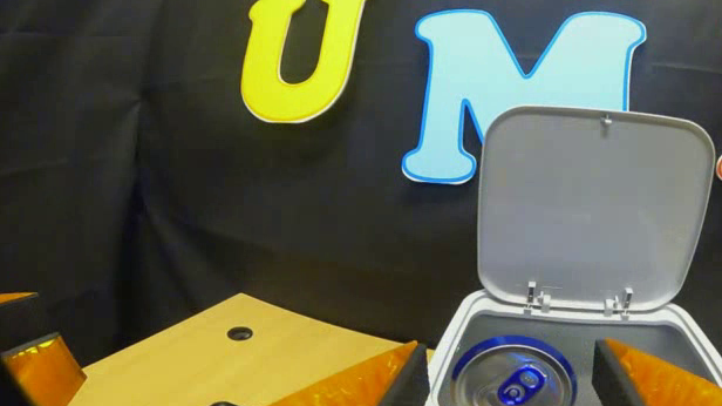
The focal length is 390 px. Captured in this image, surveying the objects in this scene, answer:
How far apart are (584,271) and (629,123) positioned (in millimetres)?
148

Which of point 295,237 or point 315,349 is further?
point 295,237

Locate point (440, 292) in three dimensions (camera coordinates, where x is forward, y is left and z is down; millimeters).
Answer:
(591, -123, 168)

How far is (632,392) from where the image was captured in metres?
0.079

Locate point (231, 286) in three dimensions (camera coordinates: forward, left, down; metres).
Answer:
(0.854, 0.331, 0.220)

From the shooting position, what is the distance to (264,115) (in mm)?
683

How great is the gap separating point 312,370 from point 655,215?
556 mm

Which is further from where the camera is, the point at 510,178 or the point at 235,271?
the point at 235,271

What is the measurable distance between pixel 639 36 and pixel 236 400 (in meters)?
0.832

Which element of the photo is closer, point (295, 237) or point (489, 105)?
point (489, 105)

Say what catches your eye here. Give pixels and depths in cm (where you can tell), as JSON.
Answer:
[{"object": "black cloth wall", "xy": [108, 166]}, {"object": "lid", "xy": [591, 210], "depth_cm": 24.8}]

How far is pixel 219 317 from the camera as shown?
2.398 ft

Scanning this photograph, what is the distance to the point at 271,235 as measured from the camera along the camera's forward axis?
75.3 centimetres

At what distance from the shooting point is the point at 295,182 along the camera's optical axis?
2.263 ft

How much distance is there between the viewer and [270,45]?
65.8cm

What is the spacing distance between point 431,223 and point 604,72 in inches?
14.16

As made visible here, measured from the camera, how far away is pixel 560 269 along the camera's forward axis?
0.277 m

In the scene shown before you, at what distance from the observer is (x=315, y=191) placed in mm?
671
